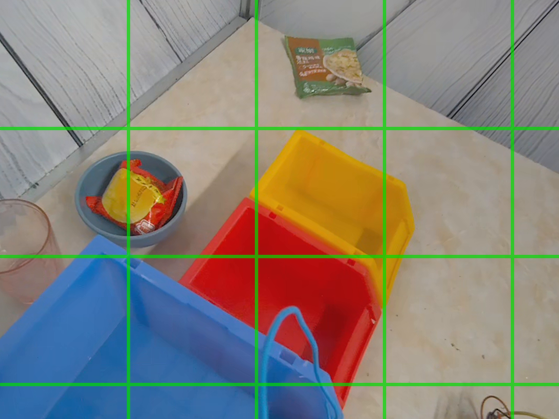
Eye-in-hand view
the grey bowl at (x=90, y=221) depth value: 35.9 cm
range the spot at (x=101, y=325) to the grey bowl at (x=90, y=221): 11.5 cm
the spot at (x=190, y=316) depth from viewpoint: 25.7 cm
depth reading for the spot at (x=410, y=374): 37.1 cm
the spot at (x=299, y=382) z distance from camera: 24.5 cm
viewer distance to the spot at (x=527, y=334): 43.8 cm
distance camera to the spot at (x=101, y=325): 29.3 cm
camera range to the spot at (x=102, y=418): 27.4 cm
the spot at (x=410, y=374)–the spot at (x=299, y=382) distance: 18.4 cm
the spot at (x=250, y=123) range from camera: 54.5 cm
